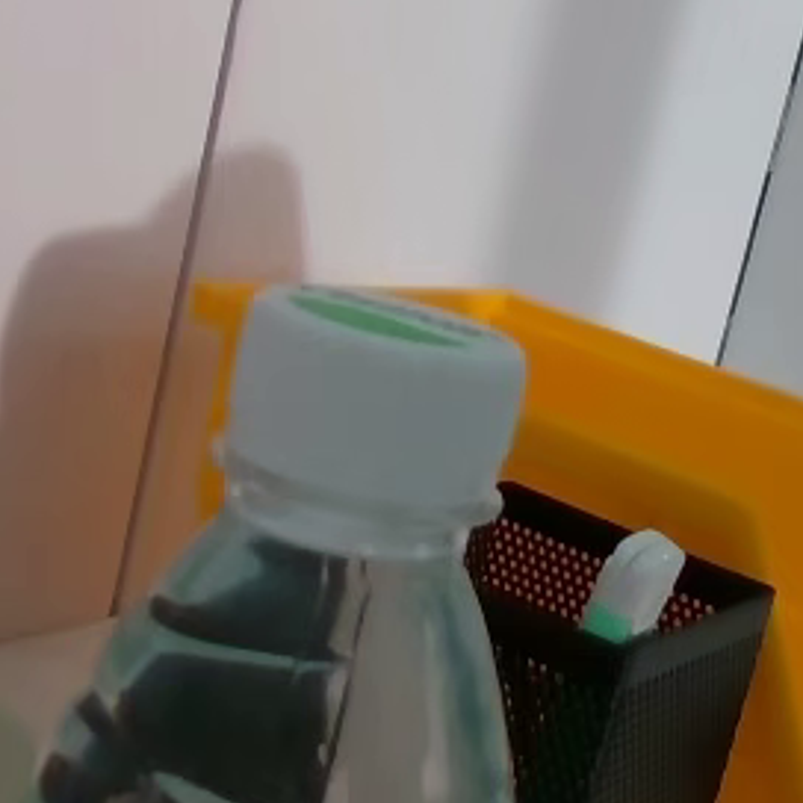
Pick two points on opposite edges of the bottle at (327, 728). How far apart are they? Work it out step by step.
Actual size: about 4.8 cm
Edge pixels: (88, 690), (507, 757)
Size in pixels = sqrt((507 - 88)^2 + (757 - 690)^2) = 424 px
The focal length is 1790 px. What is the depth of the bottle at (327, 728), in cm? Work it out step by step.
Depth = focal length * actual size / size in pixels = 1790 * 4.8 / 424 = 20.3 cm
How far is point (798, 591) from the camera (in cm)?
53.4
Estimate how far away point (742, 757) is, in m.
0.40
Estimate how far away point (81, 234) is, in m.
0.49
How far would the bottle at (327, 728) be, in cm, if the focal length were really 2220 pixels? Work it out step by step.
Depth = focal length * actual size / size in pixels = 2220 * 4.8 / 424 = 25.1 cm
